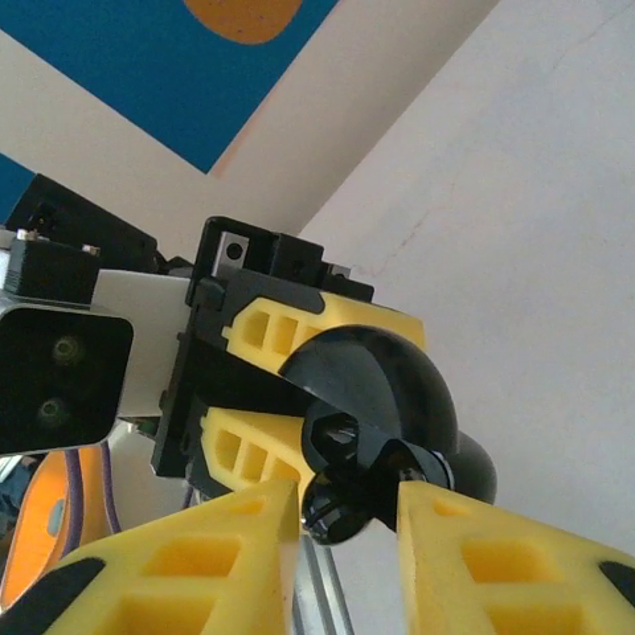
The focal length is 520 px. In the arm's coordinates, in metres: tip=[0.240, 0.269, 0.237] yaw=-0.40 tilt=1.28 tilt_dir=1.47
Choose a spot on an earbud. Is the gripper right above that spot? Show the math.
Earbud: pixel (377, 490)
Spot straight below the gripper: right of the image
Gap right in the image ≈ -0.004 m
Gap up in the image ≈ 0.008 m
Image right, in the arm's axes = (cos(yaw), sin(yaw)) = (cos(-0.40), sin(-0.40)) = (0.921, -0.389)
Image up, in the arm's axes = (-sin(yaw), cos(yaw)) = (0.389, 0.921)
Move = gap right × image right + gap up × image up = -0.004 × (0.921, -0.389) + 0.008 × (0.389, 0.921) = (-0.001, 0.009) m
Target = tip + move = (0.240, 0.269) + (-0.001, 0.009) = (0.239, 0.278) m
Length of the move = √((-0.001)² + 0.009²) = 0.009 m
Lined up (within 0.02 m)? 0.009 < 0.02, so yes
